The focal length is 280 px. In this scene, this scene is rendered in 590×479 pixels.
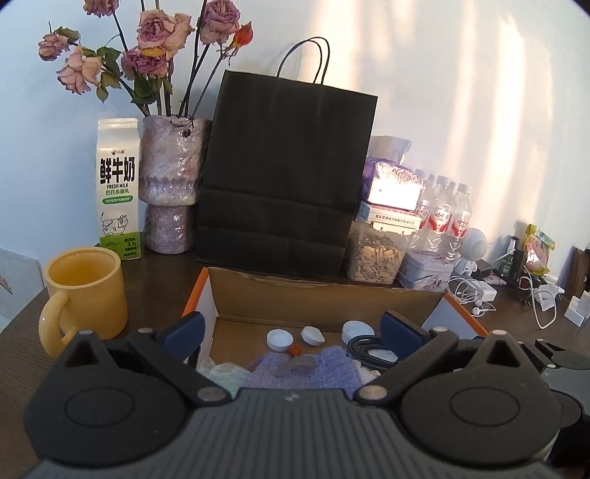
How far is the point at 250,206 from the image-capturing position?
1.459 feet

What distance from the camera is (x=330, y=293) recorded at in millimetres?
330

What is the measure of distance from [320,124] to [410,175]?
6.71 inches

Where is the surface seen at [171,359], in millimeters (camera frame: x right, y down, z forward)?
(-36, 34, 72)

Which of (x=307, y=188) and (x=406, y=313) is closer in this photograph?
(x=406, y=313)

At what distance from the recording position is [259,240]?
465mm

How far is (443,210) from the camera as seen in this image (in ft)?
1.800

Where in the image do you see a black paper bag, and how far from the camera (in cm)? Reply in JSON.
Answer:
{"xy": [287, 177], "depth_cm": 43.2}

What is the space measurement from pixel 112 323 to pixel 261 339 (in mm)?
176

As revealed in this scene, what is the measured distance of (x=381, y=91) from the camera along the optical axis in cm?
48.5

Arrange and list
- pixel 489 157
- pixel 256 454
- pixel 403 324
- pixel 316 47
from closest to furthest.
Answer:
1. pixel 256 454
2. pixel 403 324
3. pixel 316 47
4. pixel 489 157

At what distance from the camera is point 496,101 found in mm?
493

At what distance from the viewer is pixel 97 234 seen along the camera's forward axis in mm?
544

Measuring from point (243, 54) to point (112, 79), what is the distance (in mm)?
255

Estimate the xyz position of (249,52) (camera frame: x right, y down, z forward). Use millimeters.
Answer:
(-85, -377, 435)

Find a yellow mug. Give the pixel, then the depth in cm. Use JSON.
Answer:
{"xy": [84, 291], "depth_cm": 20.8}

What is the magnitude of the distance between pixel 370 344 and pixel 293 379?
5.03 inches

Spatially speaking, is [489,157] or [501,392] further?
[489,157]

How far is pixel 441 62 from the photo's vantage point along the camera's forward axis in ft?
1.502

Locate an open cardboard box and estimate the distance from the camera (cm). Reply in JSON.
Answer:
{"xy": [324, 295], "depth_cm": 33.0}

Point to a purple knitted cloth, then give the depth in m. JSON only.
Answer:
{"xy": [313, 372], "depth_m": 0.232}
